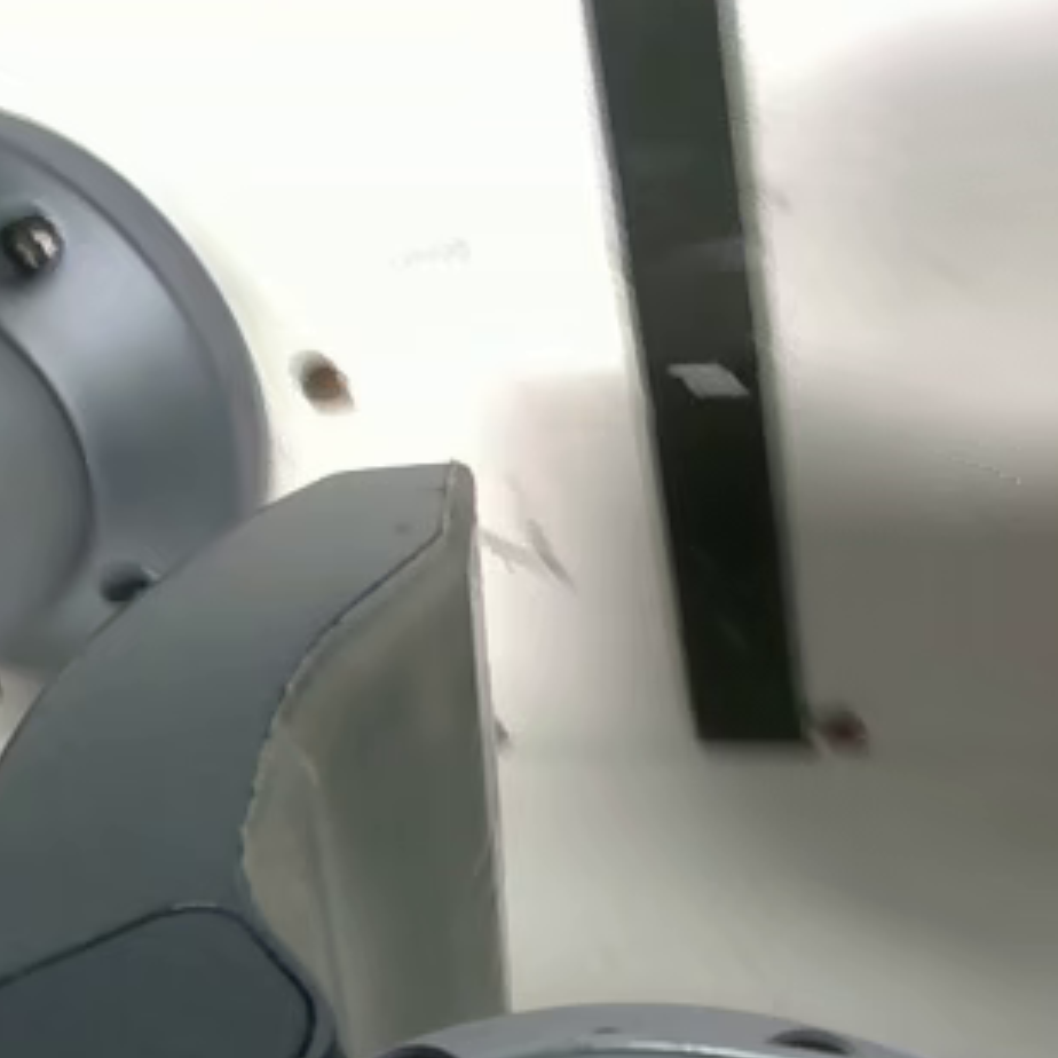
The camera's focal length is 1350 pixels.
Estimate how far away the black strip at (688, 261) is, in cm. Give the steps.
Physical span ≈ 1.9 cm
Opposite edges: (626, 271), (755, 251)
Apparent span = sqrt((755 - 626)^2 + (271 - 251)^2) = 131 px
Distance = focal length * physical span / apparent span = 1350 * 1.9 / 131 = 19.6 cm
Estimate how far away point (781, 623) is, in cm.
21.9
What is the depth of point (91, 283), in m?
0.208
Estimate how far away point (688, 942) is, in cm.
26.1
